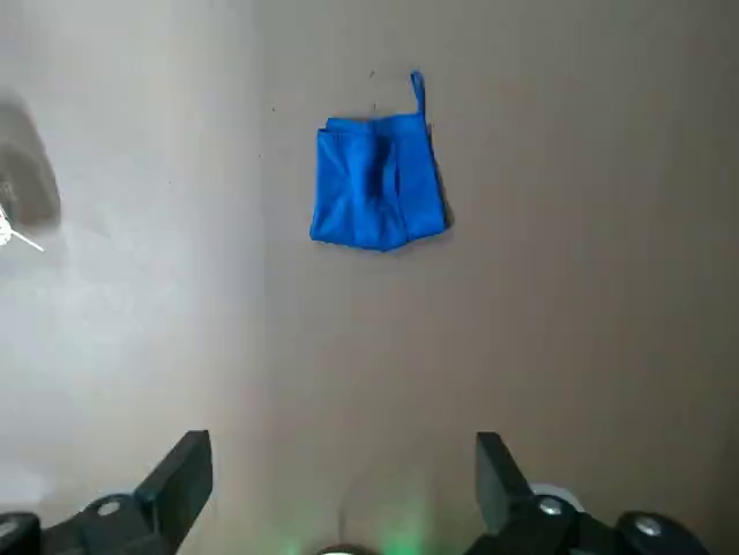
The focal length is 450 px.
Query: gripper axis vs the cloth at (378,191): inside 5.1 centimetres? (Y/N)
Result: N
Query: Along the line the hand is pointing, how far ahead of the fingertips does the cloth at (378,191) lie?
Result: approximately 39.0 centimetres
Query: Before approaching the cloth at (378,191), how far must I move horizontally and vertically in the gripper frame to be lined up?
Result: right 1.5 centimetres; up 11.4 centimetres
